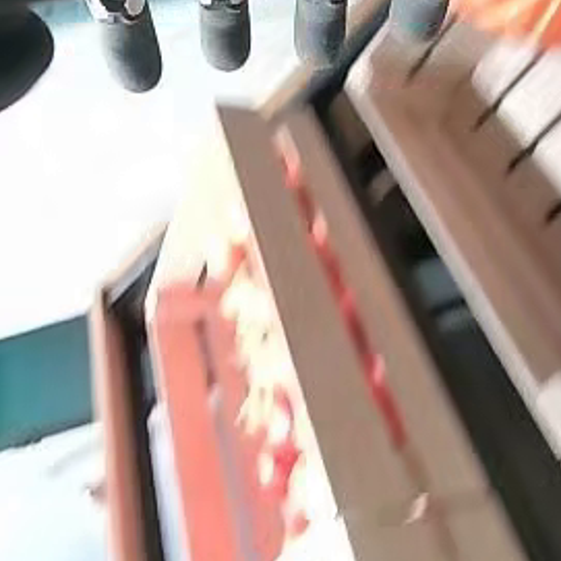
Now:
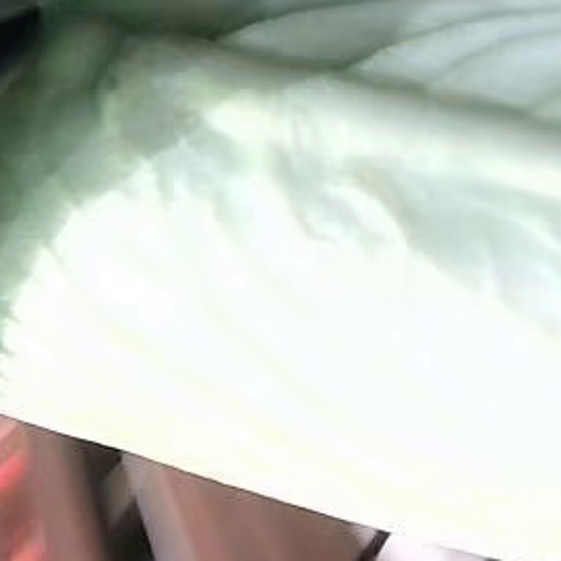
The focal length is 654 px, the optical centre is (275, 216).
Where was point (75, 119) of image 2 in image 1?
out of view
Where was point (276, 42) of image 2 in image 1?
out of view
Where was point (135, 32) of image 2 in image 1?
out of view
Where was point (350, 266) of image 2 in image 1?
out of view
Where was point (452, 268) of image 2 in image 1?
out of view
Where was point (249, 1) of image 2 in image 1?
out of view
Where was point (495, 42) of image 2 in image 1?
out of view
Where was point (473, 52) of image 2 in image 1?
out of view
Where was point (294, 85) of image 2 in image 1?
out of view
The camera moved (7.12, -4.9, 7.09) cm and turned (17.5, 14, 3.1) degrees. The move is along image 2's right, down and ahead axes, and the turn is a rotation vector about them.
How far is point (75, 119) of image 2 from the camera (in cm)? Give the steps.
Match in image 1: out of view, so can't triangulate
Estimated depth ≈ 7.9 cm
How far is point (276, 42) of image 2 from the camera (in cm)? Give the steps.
Match in image 1: out of view, so can't triangulate
Estimated depth ≈ 7.7 cm
